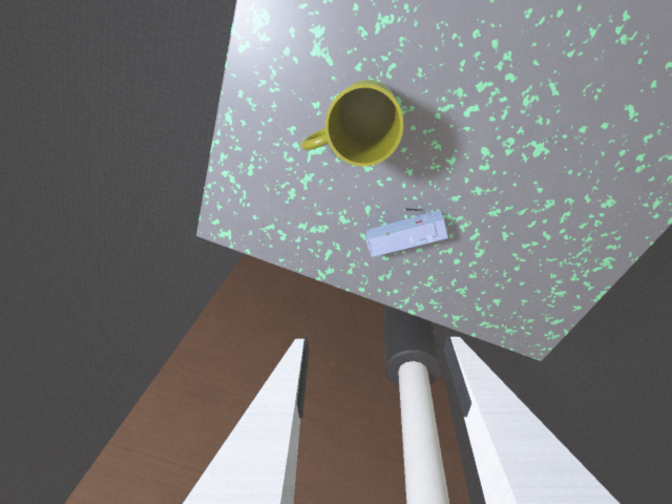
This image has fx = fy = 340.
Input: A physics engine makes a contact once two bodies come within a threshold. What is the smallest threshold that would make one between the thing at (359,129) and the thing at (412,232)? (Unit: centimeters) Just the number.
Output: 11
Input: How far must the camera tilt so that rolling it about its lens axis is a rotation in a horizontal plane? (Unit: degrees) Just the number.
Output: 29
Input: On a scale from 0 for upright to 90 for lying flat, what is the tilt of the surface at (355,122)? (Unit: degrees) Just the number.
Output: 90
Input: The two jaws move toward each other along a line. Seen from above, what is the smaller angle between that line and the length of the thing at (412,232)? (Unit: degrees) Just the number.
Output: 18
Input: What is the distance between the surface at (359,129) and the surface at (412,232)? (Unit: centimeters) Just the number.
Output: 14
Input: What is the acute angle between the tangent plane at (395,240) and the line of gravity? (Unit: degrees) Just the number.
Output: 90
